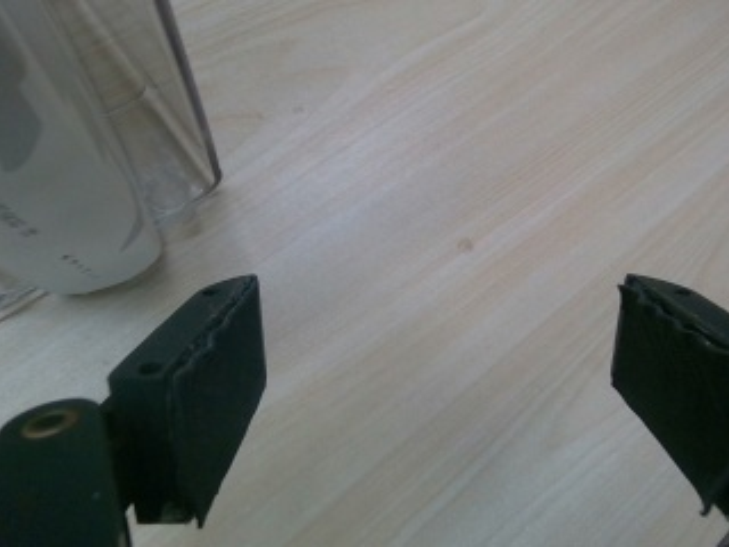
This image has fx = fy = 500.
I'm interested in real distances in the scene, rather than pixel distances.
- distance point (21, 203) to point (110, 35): 120 millimeters
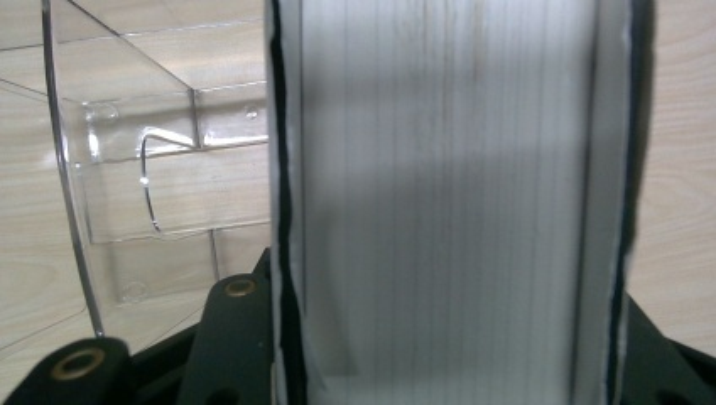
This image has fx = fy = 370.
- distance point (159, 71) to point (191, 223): 106 millimeters
